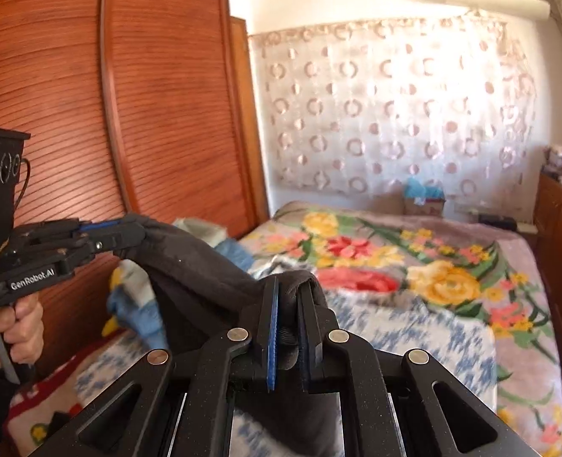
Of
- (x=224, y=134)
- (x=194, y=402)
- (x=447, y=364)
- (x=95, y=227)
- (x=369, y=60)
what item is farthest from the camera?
(x=369, y=60)

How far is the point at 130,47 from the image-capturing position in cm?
68.4

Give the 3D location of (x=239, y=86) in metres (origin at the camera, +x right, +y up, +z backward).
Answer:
(-0.230, 0.762, -1.243)

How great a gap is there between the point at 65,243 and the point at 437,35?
2.152 meters

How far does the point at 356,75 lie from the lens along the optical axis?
1.673 metres

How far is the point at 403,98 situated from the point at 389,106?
13.8 centimetres

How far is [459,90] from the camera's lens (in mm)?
1325

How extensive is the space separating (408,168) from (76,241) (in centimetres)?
206.8

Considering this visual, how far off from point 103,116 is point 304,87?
1.652 meters

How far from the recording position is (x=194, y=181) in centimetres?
111.9

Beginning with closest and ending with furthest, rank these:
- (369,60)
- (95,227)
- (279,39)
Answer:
(95,227) → (369,60) → (279,39)

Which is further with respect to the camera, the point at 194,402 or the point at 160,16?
the point at 160,16

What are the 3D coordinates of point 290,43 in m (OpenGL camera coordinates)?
(0.075, 1.549, -1.779)

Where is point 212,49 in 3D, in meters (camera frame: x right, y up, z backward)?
(-0.347, 0.881, -1.033)

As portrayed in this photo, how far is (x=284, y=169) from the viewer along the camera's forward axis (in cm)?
237.1

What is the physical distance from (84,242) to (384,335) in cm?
44.5

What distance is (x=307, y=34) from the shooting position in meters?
1.679

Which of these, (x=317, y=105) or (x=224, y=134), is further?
(x=317, y=105)

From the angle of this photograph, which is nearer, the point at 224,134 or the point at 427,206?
the point at 224,134

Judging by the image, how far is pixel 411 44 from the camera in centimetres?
134.5

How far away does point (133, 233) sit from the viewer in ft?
0.574

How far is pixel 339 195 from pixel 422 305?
1610 mm

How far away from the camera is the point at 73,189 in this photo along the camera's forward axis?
26.53 inches
